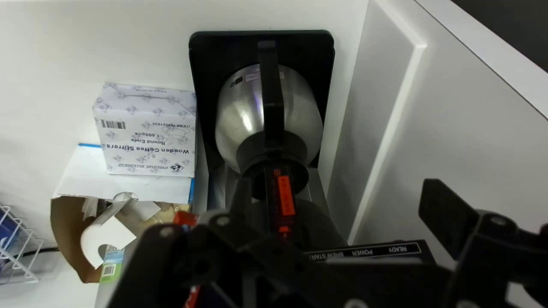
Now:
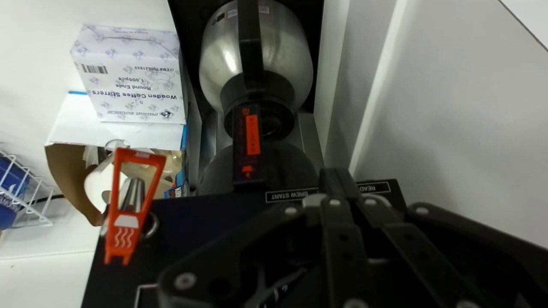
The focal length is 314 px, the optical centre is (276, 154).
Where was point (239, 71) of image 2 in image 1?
[258, 130]
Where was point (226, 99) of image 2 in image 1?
[244, 157]
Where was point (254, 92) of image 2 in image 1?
[272, 150]
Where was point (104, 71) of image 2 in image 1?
[122, 126]
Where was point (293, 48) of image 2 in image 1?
[307, 110]
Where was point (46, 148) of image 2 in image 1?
[52, 200]
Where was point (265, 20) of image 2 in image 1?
[284, 85]
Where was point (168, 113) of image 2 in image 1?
[178, 166]
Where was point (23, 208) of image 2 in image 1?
[8, 262]
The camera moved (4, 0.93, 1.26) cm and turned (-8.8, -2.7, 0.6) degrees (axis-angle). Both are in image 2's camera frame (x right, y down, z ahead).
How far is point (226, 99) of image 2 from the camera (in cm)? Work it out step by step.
Same point in image 1: (244, 157)
Lens distortion: small
Without the rotation = (244, 157) rotated by (8.8, 2.7, -0.6) degrees = (258, 109)
Parallax in x = 258 - 226 = 32 px
Pixels from centre = 258 - 276 = -18 px
Depth = (focal length × move right - pixels from centre × move ahead) / parallax = (314 × 4 - (-18) × 1.26) / 32 = (1256 - (-22.68)) / 32 = 1278.68 / 32 = 40.0 cm
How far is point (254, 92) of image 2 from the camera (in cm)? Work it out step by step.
Same point in image 1: (272, 150)
Lens distortion: small
Without the rotation = (272, 150) rotated by (8.8, 2.7, -0.6) degrees = (287, 101)
Parallax in x = 287 - 254 = 33 px
Pixels from centre = 287 - 276 = 11 px
Depth = (focal length × move right - pixels from centre × move ahead) / parallax = (314 × 4 - 11 × 1.26) / 33 = (1256 - 13.86) / 33 = 1242.14 / 33 = 37.6 cm
